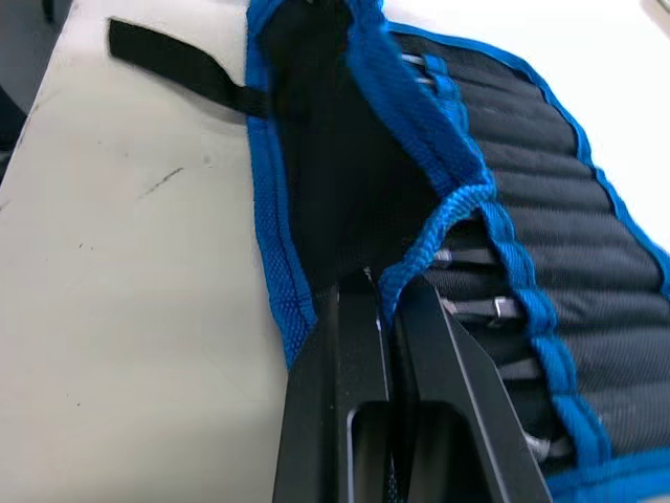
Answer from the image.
[request] How far is the point at (71, 25) from me, looking through this camera, in cm? Round it. Answer in JSON.
[reply] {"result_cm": 15}
[request] Quick one: depth of the point at (475, 306), in cm? Round it. Answer in JSON.
[reply] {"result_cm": 12}
[request] How far is the point at (587, 136) from where the picture was taken, in cm? Round it. Answer in JSON.
[reply] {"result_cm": 21}
[request] Give the 3D distance separating the point at (466, 370) and the point at (651, 447). (in cm) Round it. Answer in JSON.
[reply] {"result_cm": 9}
[request] Is it the case that the point at (466, 370) lies farther from the camera than the point at (616, 203)? Answer in JSON.
[reply] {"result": false}
[request] I'd like the distance from the camera to the point at (523, 343). (in cm) Round it. Answer in JSON.
[reply] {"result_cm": 12}
[request] What's the depth to the point at (651, 447), in cm? Round it. Answer in JSON.
[reply] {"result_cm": 11}
